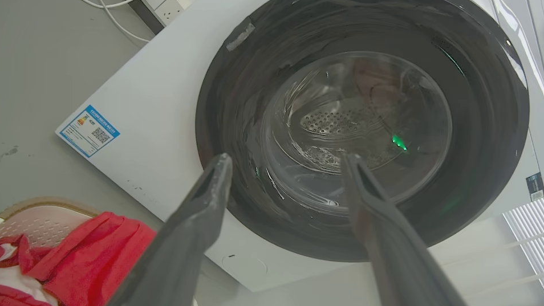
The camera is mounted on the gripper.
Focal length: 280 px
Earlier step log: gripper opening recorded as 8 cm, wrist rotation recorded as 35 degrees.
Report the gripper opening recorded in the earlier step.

The gripper opening was recorded as 8 cm.

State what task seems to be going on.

The gripper seems to be doing a laundry task at a washing machine.

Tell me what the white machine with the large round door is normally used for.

It is normally used for washing clothes.

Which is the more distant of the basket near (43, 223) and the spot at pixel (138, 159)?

The spot at pixel (138, 159).

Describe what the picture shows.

A two-fingered gripper is in front of a white front-loading appliance with a dark round door, with red and white fabric in a container at the lower left and a power strip near the top.

